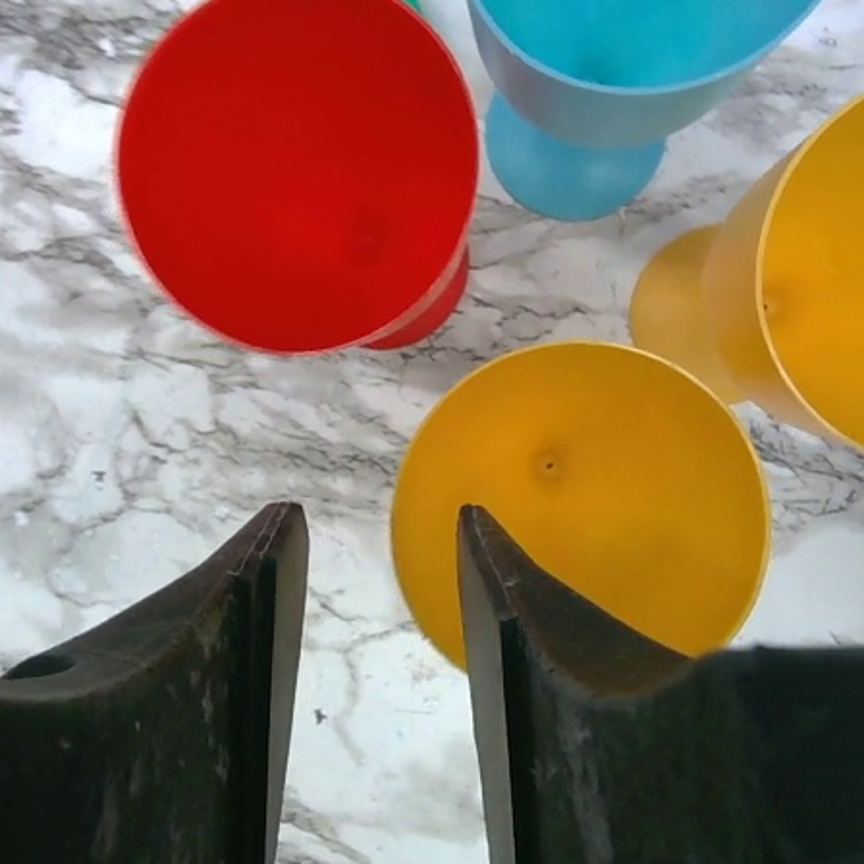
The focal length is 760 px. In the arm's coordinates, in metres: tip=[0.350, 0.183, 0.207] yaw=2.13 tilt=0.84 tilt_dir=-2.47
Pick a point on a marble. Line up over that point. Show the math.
Marble: pixel (89, 440)
Going straight down, the gripper lands at: (394, 508)
Offset right in the image ≈ -0.169 m
Offset up in the image ≈ 0.009 m
Image right, in the arm's axes = (cos(yaw), sin(yaw)) = (cos(2.13), sin(2.13)) = (-0.531, 0.848)
Image up, in the arm's axes = (-sin(yaw), cos(yaw)) = (-0.848, -0.531)
Move = offset right × image right + offset up × image up = -0.169 × (-0.531, 0.848) + 0.009 × (-0.848, -0.531) = (0.082, -0.148) m
Target = tip + move = (0.350, 0.183) + (0.082, -0.148) = (0.432, 0.035) m
Distance to move = √(0.082² + (-0.148)²) = 0.169 m
Lined up already (within 0.02 m)? 0.169 ≥ 0.02, so no
